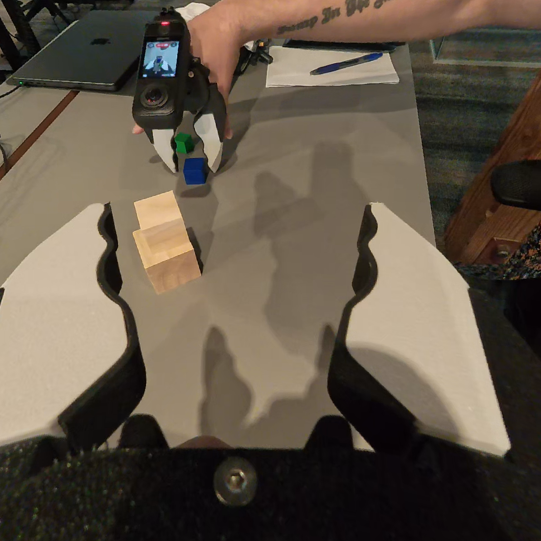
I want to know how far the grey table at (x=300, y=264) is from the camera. approx. 40.3cm
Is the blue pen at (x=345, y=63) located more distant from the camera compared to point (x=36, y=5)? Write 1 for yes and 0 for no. 0
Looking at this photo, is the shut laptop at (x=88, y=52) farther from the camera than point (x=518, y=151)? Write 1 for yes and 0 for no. 0
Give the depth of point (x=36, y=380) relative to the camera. approx. 6.5cm
